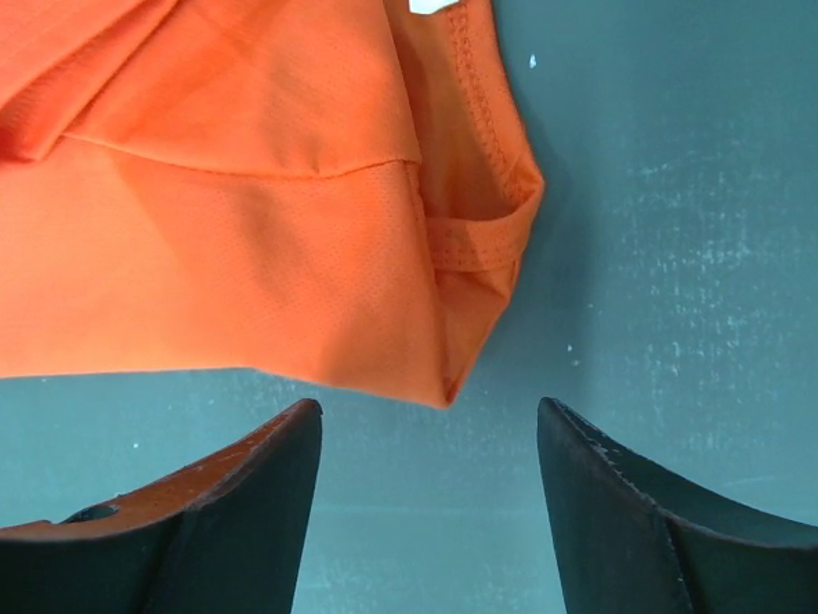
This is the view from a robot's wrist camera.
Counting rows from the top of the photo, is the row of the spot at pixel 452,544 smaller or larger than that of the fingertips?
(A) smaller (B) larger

B

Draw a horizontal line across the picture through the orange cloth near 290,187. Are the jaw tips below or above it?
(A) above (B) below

B

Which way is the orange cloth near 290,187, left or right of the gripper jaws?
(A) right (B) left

B

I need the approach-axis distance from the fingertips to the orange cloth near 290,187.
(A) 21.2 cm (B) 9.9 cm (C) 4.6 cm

C

